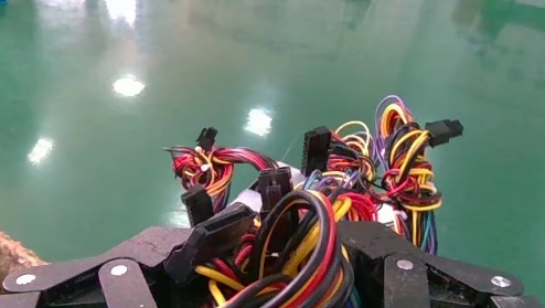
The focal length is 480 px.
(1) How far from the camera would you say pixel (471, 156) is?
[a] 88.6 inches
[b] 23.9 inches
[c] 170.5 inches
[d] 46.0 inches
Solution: [a] 88.6 inches
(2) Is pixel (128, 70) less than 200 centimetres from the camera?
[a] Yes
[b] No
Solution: [b] No
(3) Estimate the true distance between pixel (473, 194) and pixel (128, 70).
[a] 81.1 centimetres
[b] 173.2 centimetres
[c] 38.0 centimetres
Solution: [b] 173.2 centimetres
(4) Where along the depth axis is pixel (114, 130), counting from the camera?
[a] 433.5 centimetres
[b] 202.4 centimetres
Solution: [b] 202.4 centimetres
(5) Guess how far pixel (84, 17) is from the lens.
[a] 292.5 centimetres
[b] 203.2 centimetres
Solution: [a] 292.5 centimetres
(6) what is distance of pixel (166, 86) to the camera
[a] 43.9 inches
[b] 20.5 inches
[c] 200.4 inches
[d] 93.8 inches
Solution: [d] 93.8 inches
